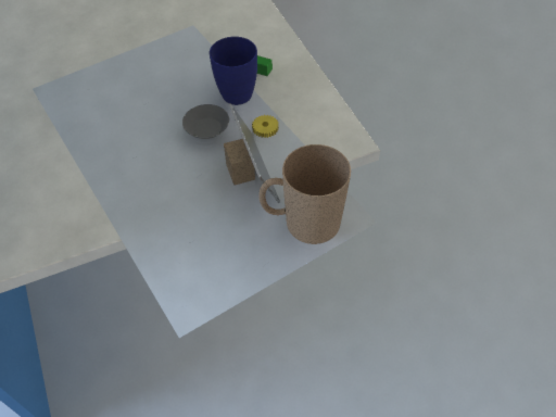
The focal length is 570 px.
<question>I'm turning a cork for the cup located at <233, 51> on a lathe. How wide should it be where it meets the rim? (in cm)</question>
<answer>8 cm</answer>
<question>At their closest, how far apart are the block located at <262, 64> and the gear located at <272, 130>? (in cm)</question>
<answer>12 cm</answer>
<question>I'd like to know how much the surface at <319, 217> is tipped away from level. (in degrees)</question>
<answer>87°</answer>
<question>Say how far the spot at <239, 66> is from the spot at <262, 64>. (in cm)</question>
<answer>13 cm</answer>
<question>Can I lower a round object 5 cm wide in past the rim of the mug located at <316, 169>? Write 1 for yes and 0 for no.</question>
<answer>1</answer>
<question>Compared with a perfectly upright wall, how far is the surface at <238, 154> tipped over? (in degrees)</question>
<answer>90°</answer>
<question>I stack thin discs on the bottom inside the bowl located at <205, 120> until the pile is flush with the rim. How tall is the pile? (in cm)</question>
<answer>2 cm</answer>
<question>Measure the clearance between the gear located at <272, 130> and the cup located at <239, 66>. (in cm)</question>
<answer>5 cm</answer>
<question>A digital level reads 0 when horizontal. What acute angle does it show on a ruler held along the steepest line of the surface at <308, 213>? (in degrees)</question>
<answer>87°</answer>
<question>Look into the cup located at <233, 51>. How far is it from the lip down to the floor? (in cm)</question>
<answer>10 cm</answer>
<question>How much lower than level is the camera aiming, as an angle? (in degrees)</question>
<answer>54°</answer>
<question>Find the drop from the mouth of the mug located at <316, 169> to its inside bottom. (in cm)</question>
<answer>13 cm</answer>
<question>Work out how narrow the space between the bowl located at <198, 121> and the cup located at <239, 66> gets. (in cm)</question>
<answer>3 cm</answer>
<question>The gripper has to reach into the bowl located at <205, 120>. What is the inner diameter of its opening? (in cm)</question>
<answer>8 cm</answer>
